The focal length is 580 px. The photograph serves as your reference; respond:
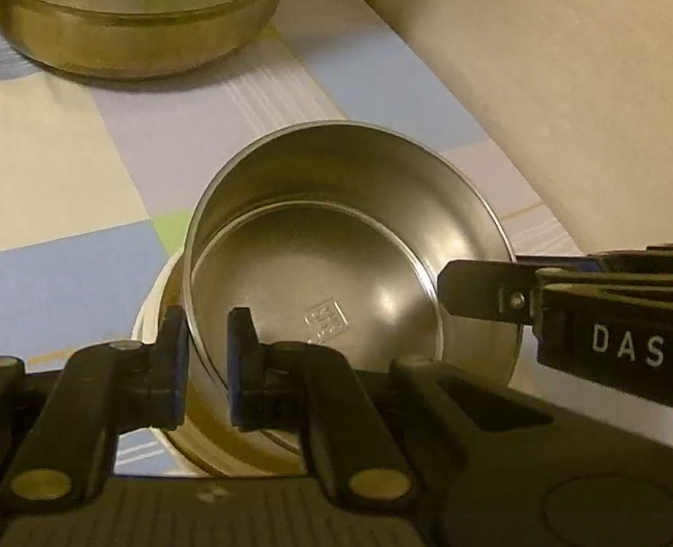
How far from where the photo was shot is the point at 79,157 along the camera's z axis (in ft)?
1.121

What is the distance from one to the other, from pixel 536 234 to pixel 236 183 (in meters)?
0.316

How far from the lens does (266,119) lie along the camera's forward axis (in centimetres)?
40.9

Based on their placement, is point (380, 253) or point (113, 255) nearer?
point (380, 253)

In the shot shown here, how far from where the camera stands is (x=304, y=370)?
105 millimetres

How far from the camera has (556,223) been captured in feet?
1.474

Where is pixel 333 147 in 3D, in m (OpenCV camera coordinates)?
(-0.001, -0.043, 0.196)

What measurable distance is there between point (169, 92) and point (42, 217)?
142 mm

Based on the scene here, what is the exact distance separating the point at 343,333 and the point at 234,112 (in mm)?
246

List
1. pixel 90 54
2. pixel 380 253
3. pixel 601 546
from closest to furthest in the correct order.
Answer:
1. pixel 601 546
2. pixel 380 253
3. pixel 90 54

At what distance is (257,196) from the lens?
19.9 cm

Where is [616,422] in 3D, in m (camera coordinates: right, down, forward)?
(0.204, 0.111, 0.371)

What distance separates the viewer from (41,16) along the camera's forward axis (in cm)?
30.9

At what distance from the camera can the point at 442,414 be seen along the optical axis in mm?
83

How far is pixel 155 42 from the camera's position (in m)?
0.341

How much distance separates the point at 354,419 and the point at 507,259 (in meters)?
0.129

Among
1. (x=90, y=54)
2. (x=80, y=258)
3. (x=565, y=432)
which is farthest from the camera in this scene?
(x=90, y=54)

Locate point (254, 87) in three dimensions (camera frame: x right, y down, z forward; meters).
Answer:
(-0.061, -0.142, 0.422)

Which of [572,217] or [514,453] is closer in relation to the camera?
[514,453]

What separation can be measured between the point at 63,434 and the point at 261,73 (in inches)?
15.99

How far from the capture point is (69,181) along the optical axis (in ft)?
1.084

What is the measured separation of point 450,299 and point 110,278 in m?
0.197

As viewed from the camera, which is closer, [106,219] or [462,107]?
[106,219]
